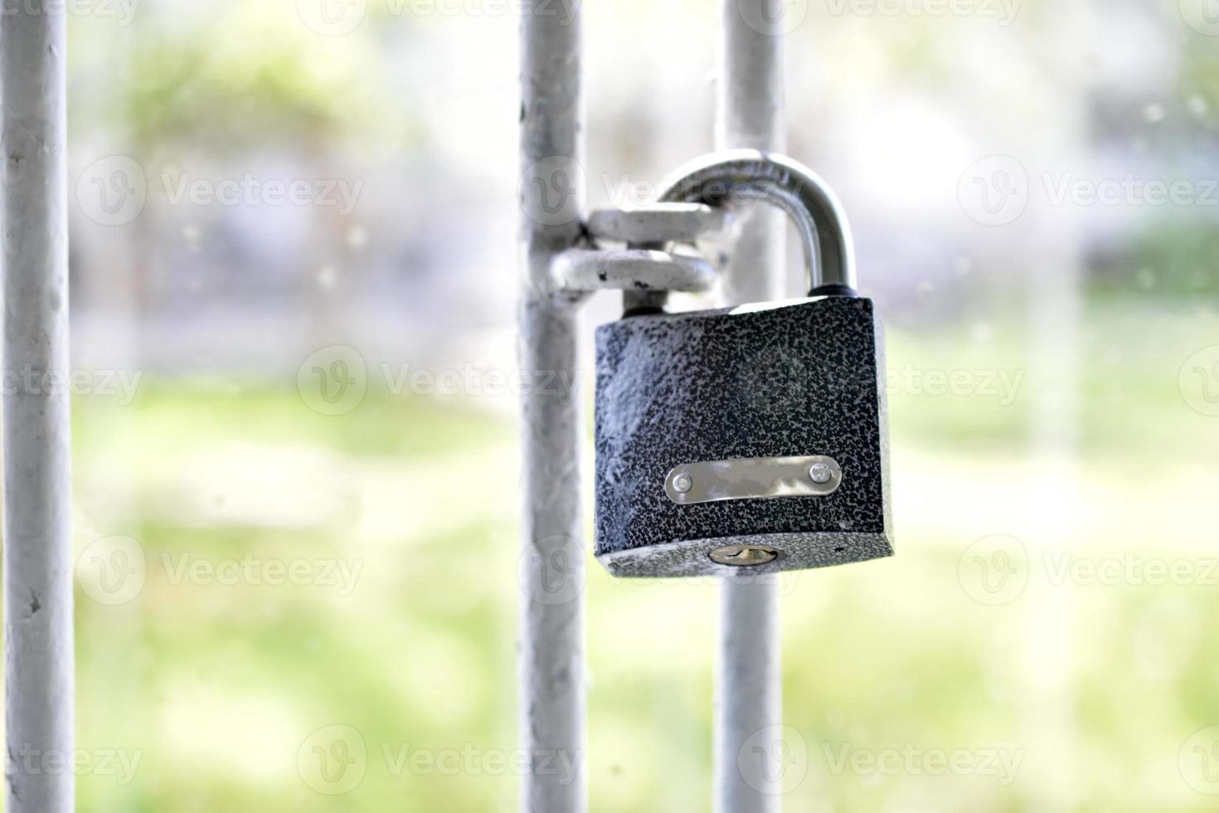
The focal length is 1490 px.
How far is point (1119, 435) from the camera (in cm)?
43.8
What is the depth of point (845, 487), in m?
0.287
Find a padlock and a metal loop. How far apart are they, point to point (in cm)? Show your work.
Padlock: at (749, 410), depth ~ 29.5 cm
Metal loop: at (782, 194), depth ~ 31.4 cm
Difference across the image ~ 4.6 cm
Depth difference = 31.4 - 29.5 = 1.9 cm
Straight-line distance = sqrt(difference across the image**2 + depth difference**2) = sqrt(4.6**2 + 1.9**2) = 5.0 cm
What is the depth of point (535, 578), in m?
0.342
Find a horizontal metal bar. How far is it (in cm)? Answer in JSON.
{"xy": [632, 270], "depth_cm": 31.3}
